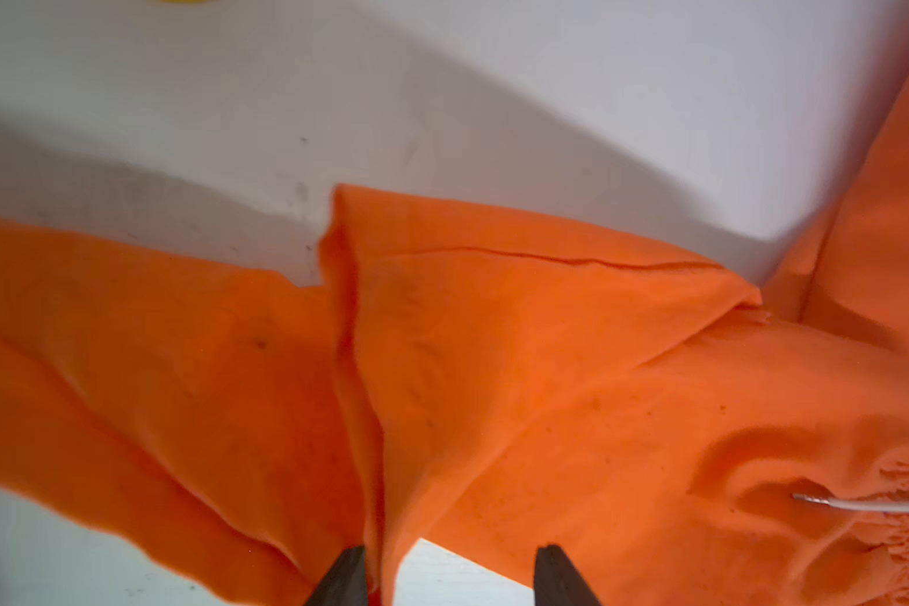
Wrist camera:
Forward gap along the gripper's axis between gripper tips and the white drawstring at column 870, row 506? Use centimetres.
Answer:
~7.3 centimeters
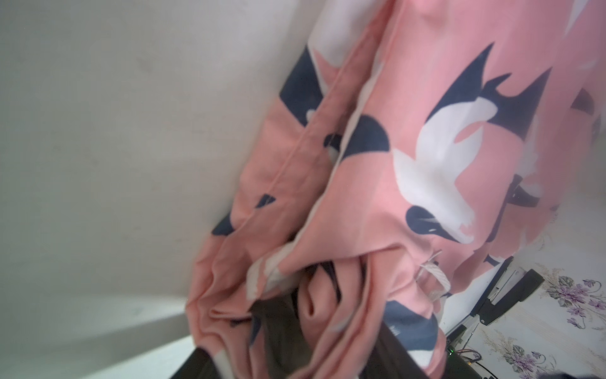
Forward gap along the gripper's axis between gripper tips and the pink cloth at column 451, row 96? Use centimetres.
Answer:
~2.0 centimeters
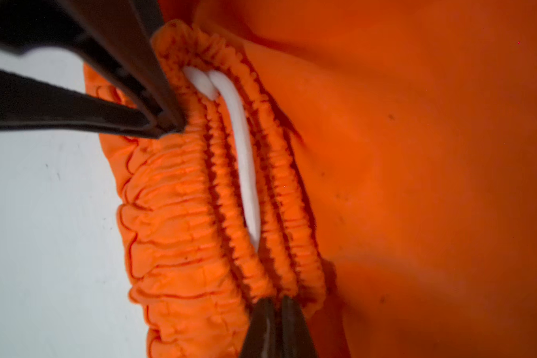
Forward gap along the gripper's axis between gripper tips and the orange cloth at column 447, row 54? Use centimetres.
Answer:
~4.1 centimeters
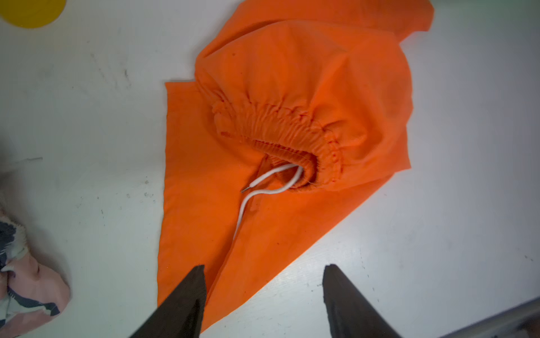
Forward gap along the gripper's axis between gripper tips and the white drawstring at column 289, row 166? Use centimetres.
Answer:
~15.1 centimeters
